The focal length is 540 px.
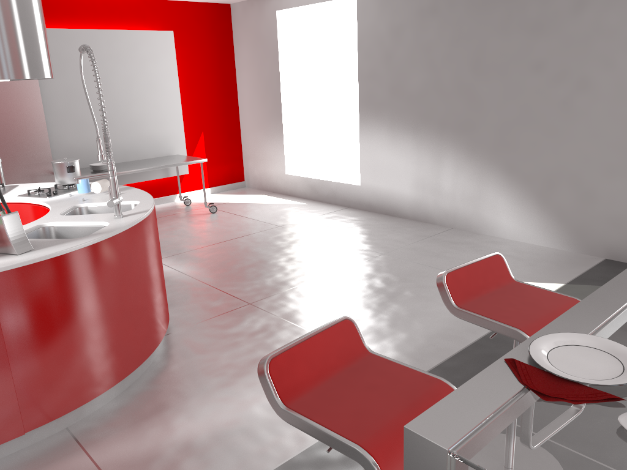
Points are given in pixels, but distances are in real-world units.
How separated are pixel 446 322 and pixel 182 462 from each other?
75.5 inches

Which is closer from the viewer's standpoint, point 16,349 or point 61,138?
point 16,349

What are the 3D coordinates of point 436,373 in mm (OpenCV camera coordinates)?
(674, 757, 2965)

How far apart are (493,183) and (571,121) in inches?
35.7

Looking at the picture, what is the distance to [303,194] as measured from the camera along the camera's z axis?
7331mm

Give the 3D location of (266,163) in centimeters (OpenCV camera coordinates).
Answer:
(-67, -103, 778)

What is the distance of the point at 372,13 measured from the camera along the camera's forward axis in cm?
581

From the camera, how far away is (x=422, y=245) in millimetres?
5158

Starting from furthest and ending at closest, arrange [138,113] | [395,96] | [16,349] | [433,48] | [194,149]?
[194,149], [138,113], [395,96], [433,48], [16,349]

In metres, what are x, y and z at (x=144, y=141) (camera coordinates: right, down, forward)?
(-2.11, -1.17, 6.78)

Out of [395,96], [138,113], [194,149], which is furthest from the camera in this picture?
[194,149]

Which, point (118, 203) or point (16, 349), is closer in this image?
point (16, 349)

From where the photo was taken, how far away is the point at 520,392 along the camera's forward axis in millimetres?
1024

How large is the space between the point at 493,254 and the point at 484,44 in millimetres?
3369

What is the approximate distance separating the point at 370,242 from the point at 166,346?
97.8 inches

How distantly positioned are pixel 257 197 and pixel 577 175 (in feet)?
13.8

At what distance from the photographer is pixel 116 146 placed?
655cm

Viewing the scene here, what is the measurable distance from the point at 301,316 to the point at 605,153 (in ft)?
9.23

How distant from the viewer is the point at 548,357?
44.9 inches

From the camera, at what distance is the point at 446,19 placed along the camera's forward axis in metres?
5.18

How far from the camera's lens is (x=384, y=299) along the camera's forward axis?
3.96 meters

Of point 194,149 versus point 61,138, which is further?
point 194,149

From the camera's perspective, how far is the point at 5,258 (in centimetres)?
238
